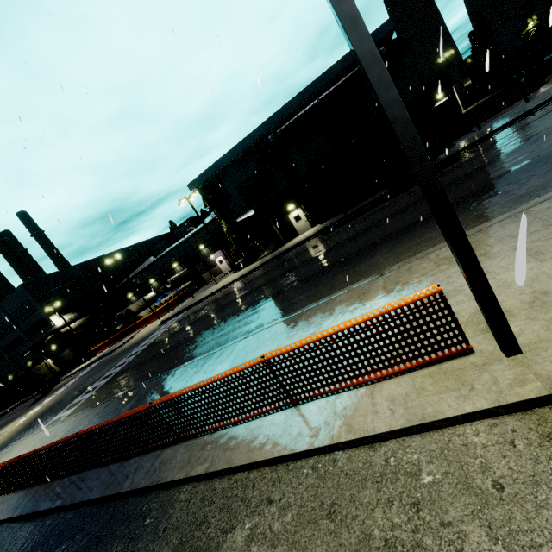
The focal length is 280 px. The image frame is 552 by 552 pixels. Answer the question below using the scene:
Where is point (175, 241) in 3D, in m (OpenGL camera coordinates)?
(-17.05, 5.93, -46.84)

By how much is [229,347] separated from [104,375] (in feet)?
59.6

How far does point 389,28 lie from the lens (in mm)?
20625

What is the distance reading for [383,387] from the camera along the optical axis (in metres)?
4.17

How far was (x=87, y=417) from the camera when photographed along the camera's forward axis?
41.1 feet

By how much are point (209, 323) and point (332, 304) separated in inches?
425

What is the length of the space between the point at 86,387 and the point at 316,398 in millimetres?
24442

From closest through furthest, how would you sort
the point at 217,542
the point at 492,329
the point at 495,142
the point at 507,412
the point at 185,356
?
1. the point at 507,412
2. the point at 492,329
3. the point at 217,542
4. the point at 185,356
5. the point at 495,142

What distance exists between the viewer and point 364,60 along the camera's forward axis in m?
2.76

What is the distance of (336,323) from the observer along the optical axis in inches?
271

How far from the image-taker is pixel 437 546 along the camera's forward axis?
95.4 inches

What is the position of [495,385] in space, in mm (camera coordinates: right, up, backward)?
(2575, -1280, -3238)

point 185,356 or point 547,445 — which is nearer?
point 547,445

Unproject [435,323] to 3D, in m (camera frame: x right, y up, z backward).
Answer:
(2.21, -0.66, -3.83)

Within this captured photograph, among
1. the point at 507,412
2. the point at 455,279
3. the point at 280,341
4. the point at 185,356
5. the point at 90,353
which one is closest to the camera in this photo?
the point at 507,412

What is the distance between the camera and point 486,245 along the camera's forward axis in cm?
609

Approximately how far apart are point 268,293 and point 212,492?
35.6ft

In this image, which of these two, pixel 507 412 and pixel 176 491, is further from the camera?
pixel 176 491

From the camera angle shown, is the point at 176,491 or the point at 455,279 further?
the point at 455,279

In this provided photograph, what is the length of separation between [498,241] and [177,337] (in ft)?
59.2

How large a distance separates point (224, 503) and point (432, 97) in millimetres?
42900

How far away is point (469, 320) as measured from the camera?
14.4 ft

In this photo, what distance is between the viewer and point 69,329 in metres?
44.1
